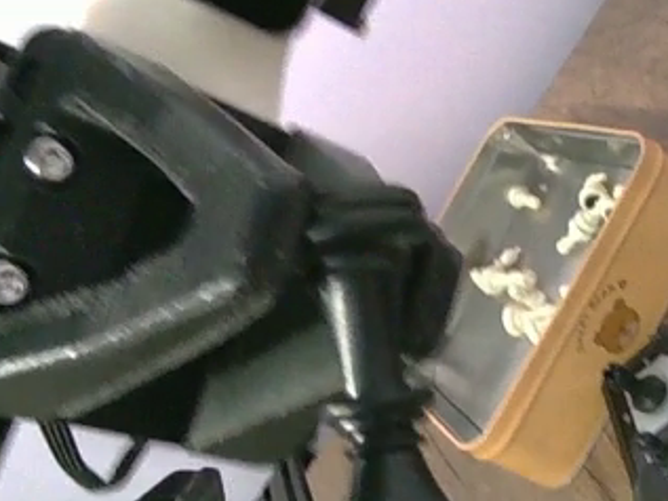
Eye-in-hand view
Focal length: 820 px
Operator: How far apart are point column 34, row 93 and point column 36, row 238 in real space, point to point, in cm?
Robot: About 2.5 centimetres.
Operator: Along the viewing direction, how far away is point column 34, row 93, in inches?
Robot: About 5.6 inches.
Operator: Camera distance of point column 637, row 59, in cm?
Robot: About 53.7 centimetres.
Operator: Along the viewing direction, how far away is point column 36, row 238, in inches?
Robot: About 5.4 inches.
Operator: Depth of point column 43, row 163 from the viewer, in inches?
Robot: About 5.4 inches.
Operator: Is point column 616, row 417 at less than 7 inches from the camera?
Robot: Nope.
